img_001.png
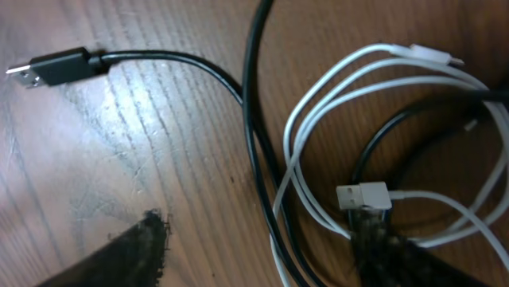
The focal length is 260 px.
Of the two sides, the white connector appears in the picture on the right.
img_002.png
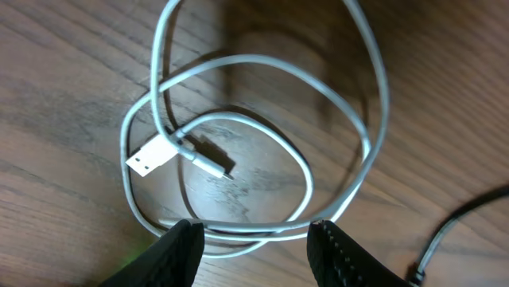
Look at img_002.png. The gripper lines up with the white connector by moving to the left.
